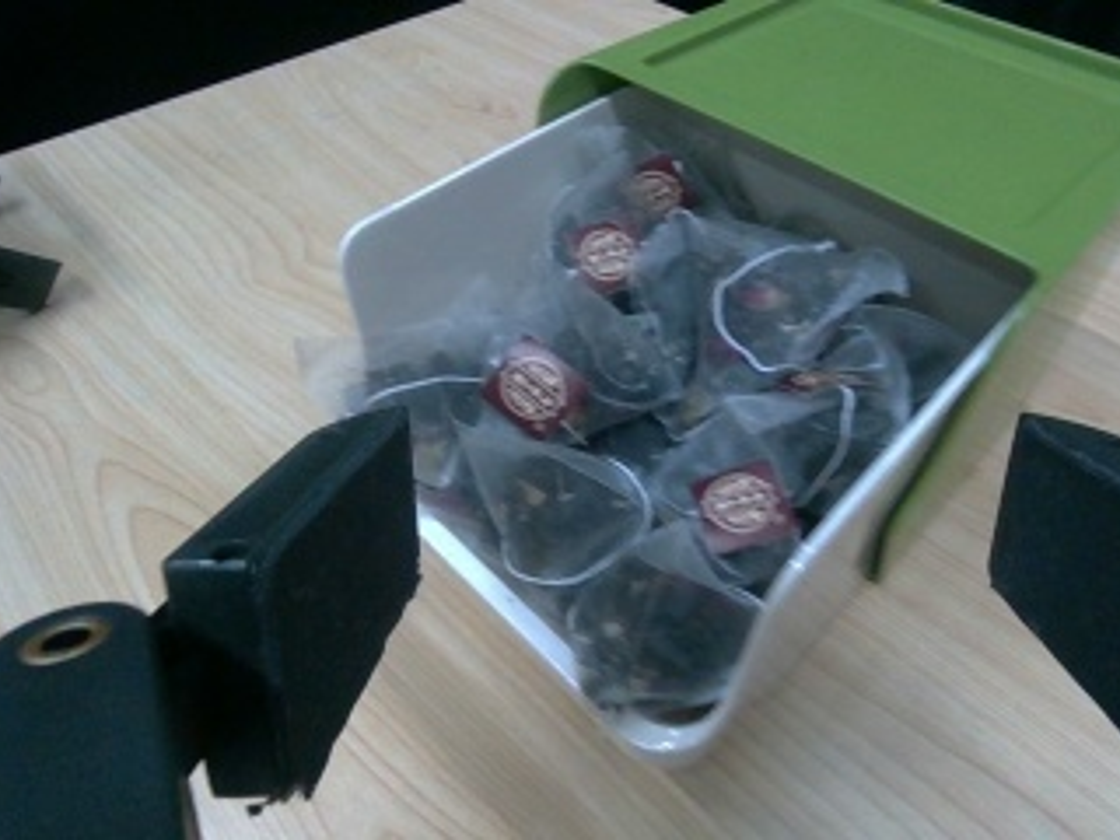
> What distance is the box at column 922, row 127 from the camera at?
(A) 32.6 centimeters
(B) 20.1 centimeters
B
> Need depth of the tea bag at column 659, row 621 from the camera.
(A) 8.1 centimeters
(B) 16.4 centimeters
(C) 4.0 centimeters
B
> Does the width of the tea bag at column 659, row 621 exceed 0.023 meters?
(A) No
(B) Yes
B
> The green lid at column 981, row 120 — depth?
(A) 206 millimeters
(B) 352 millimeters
A
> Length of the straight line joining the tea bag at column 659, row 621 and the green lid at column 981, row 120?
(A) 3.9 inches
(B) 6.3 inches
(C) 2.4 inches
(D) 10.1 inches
B
